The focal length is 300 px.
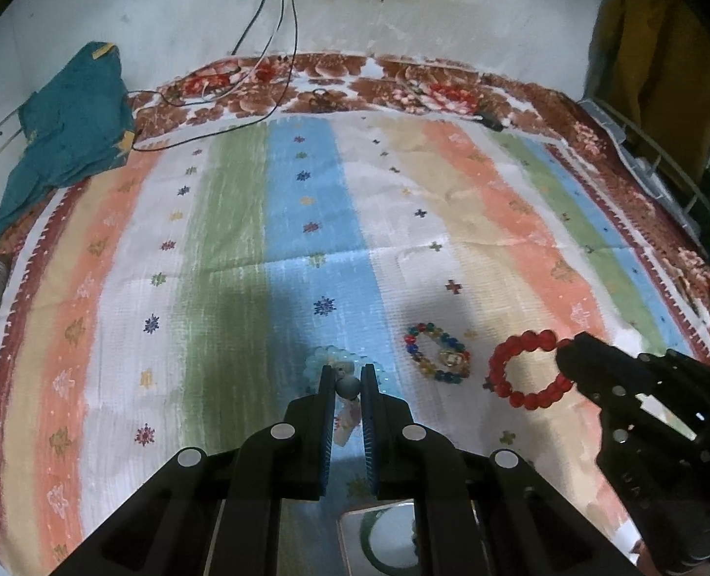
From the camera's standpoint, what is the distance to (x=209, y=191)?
0.393m

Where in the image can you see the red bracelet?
(528, 371)

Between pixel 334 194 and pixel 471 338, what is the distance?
0.852 feet

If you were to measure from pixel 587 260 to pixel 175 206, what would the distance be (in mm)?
655

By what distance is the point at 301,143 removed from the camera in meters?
0.484

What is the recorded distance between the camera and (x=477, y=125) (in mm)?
624

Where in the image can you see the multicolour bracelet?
(436, 353)

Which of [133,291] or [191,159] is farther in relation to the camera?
[191,159]

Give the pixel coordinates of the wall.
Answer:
[439,18]

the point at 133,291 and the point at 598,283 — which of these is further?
the point at 598,283

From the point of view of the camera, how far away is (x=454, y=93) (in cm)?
68.0

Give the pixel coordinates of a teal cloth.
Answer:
(73,126)

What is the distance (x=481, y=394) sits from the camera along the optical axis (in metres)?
0.254

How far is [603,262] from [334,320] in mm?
482

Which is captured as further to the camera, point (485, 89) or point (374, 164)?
point (485, 89)

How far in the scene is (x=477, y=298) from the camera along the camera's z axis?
12.47 inches

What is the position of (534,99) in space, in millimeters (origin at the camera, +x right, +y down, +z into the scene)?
(611, -647, 735)

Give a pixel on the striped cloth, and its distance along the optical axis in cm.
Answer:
(292,224), 36.4 cm

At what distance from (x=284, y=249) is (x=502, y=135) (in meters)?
0.633

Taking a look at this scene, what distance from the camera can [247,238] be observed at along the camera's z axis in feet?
1.129

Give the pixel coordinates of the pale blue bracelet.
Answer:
(346, 365)

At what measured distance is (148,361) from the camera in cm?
23.9

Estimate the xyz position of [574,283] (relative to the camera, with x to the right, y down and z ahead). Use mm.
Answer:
(317, -10, 349)
